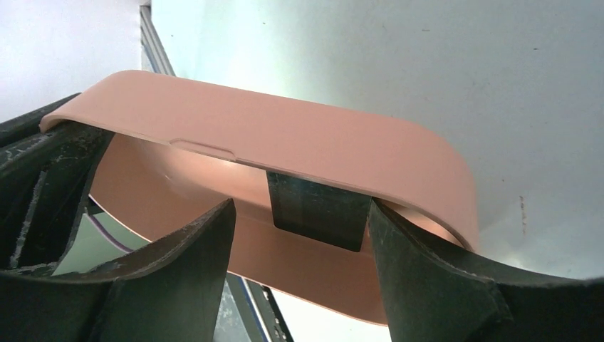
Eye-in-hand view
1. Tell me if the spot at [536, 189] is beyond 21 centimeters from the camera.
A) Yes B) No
B) No
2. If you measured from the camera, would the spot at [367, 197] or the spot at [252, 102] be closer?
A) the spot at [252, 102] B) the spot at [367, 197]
A) the spot at [252, 102]
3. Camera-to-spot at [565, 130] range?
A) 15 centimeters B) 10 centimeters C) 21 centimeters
B) 10 centimeters
